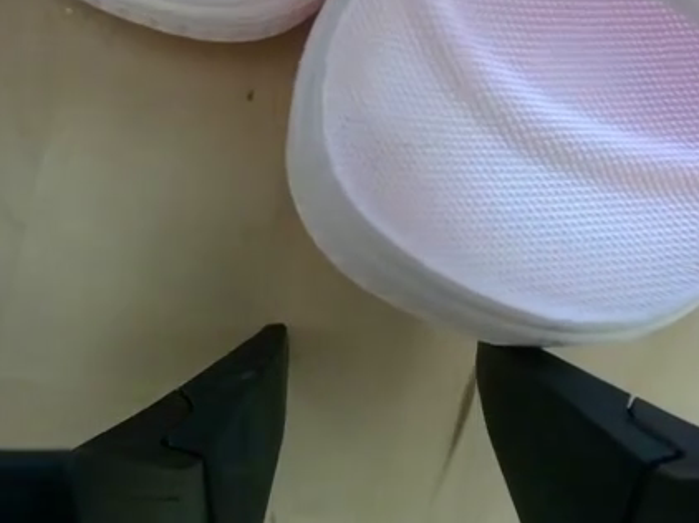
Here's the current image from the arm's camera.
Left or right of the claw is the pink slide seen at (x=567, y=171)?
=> Right, judging by the image.
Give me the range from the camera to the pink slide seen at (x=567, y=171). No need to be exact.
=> Around 77 millimeters.
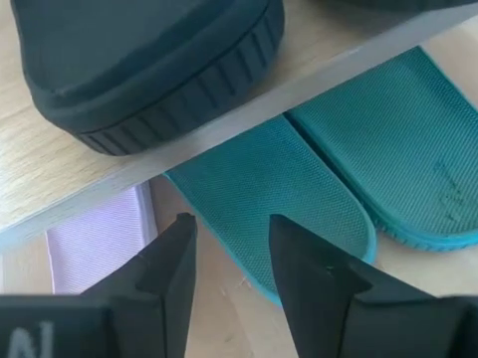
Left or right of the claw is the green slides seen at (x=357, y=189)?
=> Right, judging by the image.
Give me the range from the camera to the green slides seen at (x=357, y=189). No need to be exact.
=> Around 196 millimeters.
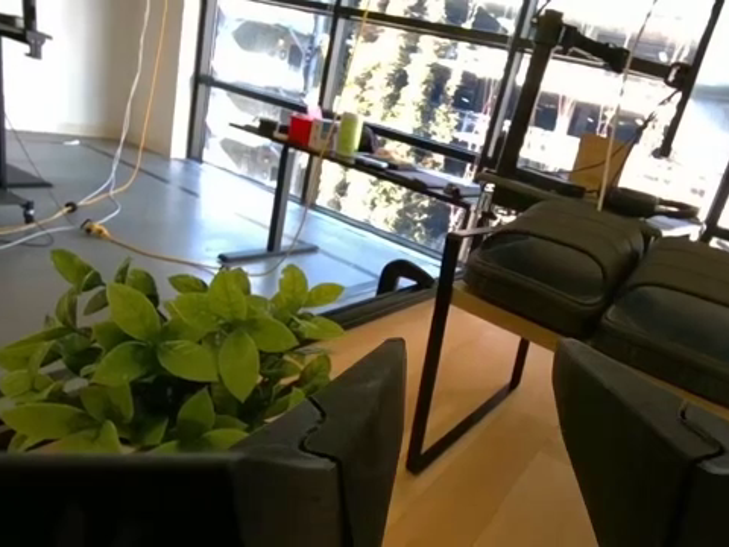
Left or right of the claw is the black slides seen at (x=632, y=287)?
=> Right, judging by the image.
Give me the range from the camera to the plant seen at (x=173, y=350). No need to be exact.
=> Around 191 millimeters.
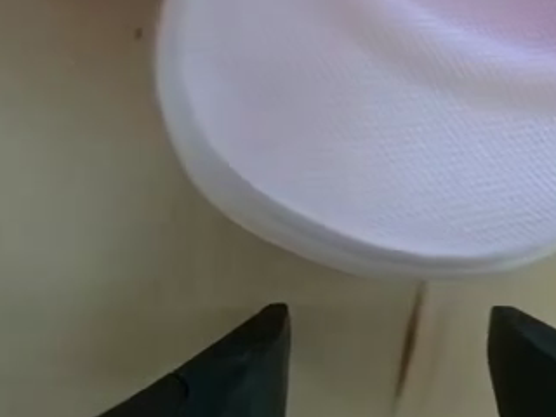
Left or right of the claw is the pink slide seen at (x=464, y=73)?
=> Right, judging by the image.
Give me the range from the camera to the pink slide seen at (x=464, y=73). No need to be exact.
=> Around 84 millimeters.
